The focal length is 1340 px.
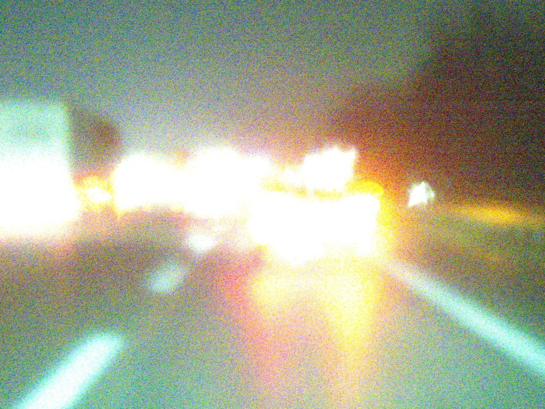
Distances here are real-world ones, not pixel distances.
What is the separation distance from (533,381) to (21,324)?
5985mm

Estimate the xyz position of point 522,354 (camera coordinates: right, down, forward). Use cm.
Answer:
(221, 132, 1187)

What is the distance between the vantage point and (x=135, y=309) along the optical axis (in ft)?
52.2

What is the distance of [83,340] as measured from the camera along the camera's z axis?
1306cm

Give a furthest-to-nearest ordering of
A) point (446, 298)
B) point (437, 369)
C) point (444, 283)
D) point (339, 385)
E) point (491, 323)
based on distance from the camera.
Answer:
point (444, 283)
point (446, 298)
point (491, 323)
point (437, 369)
point (339, 385)

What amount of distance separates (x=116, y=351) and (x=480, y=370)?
10.3 ft

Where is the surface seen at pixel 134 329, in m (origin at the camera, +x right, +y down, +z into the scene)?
(-1.39, 1.26, 13.58)

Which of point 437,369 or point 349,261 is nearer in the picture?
point 437,369

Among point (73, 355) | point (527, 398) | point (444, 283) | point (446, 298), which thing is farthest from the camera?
point (444, 283)

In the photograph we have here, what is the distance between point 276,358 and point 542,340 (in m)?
2.68

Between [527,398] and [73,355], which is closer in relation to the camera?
[527,398]

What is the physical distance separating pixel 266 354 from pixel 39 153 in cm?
3149

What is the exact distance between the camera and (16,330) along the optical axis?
13540 mm

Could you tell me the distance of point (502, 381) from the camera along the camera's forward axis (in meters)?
10.2

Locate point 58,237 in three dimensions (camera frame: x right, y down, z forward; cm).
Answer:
(-673, 102, 4242)

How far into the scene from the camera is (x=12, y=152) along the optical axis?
42351 mm

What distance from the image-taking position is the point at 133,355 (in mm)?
11661

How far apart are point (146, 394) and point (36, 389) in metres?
0.85

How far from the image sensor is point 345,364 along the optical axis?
440 inches

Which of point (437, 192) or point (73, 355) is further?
point (437, 192)

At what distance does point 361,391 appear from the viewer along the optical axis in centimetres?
968

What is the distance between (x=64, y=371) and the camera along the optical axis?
10690mm

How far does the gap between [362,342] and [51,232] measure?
3128 cm
